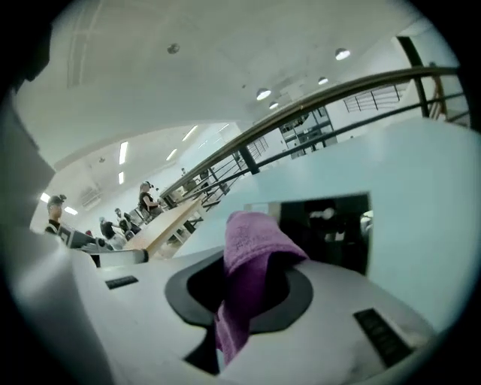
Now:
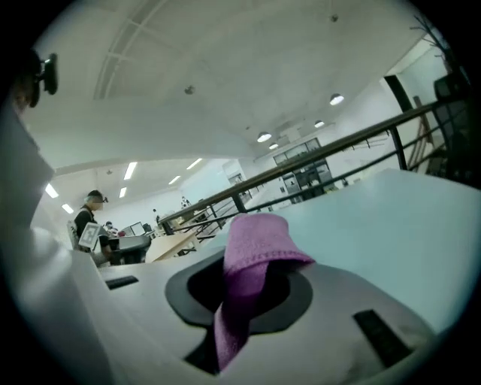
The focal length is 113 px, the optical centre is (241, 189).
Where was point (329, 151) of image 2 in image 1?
[352, 91]
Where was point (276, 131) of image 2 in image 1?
[275, 89]
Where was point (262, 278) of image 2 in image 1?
on the gripper
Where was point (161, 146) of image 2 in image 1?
[150, 116]
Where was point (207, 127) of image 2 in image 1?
[198, 89]
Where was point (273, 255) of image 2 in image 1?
on the gripper
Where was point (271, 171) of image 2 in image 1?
[285, 113]
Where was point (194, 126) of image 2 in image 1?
[183, 90]
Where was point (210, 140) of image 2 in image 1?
[202, 103]
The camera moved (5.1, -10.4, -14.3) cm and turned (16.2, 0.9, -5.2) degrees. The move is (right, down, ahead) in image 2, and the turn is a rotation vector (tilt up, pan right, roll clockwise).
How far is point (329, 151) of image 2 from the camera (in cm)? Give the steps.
Match in image 1: (352, 91)
Lens distortion: too large to triangulate
Estimated depth ≈ 58.6 cm
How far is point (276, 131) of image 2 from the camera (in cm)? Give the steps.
Match in image 1: (275, 89)
Lens distortion: too large to triangulate
Estimated depth ≈ 503.6 cm
